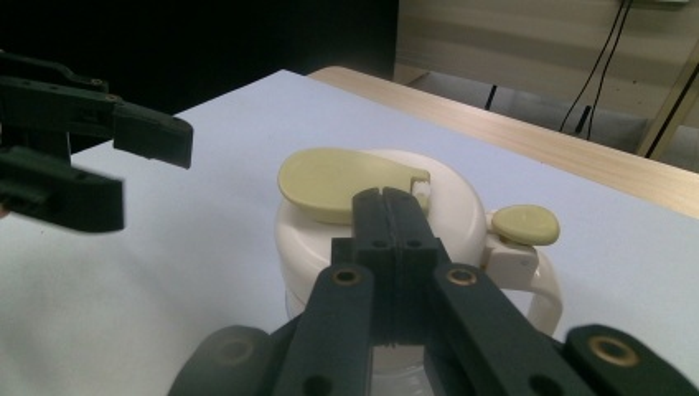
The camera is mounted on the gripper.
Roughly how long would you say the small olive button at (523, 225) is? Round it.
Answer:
I'd say 0.02 m.
